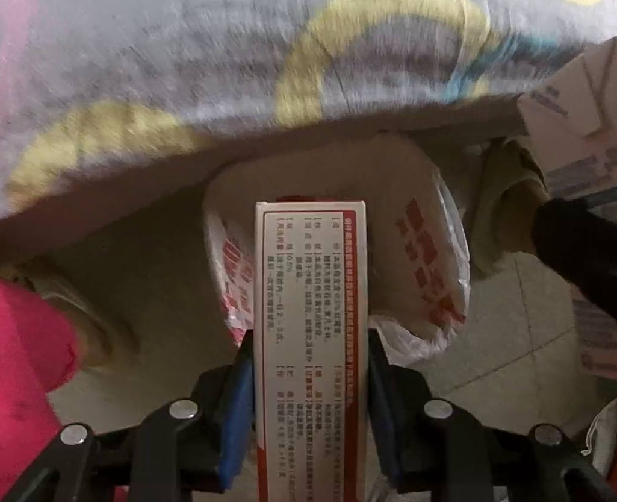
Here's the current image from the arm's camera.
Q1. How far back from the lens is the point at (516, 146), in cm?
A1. Estimated at 55.2 cm.

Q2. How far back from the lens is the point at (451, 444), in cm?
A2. Roughly 6.5 cm from the viewpoint.

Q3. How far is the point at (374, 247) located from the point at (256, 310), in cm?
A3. Straight line: 41.8 cm.

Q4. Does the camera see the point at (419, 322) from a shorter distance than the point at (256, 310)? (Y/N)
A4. N

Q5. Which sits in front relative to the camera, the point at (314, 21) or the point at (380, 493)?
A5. The point at (314, 21) is the nearer one.

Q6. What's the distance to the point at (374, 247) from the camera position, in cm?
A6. 50.7 cm or so.

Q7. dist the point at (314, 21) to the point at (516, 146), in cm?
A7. My estimate is 57.8 cm.

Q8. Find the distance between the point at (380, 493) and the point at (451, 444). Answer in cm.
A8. approx 44.9 cm

